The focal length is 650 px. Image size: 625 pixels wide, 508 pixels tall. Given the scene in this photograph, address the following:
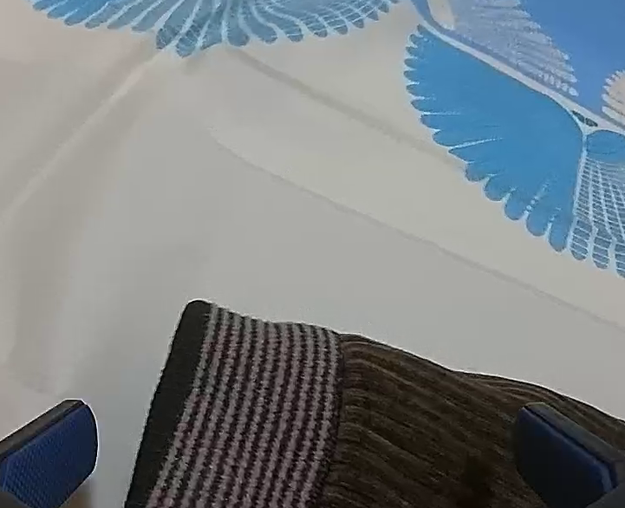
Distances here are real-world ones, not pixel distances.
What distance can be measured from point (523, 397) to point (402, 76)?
0.237 meters

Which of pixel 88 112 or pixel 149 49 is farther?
pixel 149 49

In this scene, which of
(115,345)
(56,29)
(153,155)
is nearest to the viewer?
(115,345)

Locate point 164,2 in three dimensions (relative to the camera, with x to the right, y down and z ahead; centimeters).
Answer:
(-9.1, -15.5, 37.0)

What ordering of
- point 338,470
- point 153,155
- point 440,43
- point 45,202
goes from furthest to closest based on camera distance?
1. point 440,43
2. point 153,155
3. point 45,202
4. point 338,470

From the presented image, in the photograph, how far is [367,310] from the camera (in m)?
0.267

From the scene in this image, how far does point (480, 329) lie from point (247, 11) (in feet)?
0.797

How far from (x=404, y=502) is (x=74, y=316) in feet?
0.458

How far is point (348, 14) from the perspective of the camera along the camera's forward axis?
0.410m

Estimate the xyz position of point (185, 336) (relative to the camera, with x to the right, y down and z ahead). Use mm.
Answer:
(-34, 22, 170)

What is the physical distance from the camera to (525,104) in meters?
0.410

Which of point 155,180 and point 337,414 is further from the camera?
point 155,180

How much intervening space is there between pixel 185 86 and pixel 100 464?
0.662 feet

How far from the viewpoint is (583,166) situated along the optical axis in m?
0.387

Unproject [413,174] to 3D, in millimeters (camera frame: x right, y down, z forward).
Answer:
(53, -41, 331)

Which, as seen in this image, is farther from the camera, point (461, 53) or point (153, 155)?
point (461, 53)

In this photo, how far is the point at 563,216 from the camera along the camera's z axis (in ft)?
1.136

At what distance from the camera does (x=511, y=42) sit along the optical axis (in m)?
0.463

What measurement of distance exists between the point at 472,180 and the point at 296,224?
112 mm

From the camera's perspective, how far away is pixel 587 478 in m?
0.104

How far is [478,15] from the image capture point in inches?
18.59

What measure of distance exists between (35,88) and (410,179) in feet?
0.647

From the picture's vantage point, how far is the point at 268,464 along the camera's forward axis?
14.6 cm
